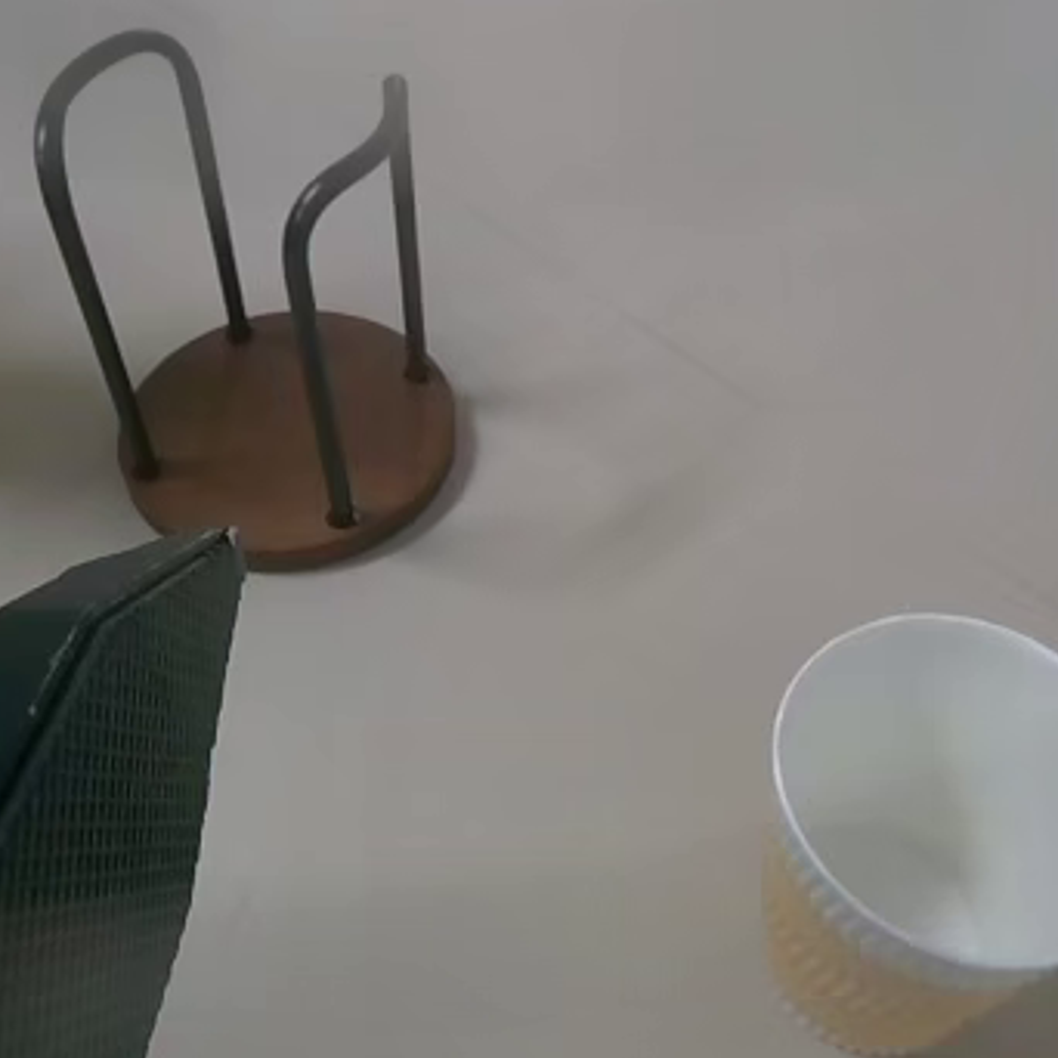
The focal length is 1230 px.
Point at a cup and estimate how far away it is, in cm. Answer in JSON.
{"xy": [966, 846], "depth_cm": 28.2}
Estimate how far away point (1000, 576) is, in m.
0.36
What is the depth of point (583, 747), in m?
0.32
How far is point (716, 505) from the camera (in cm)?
37.1
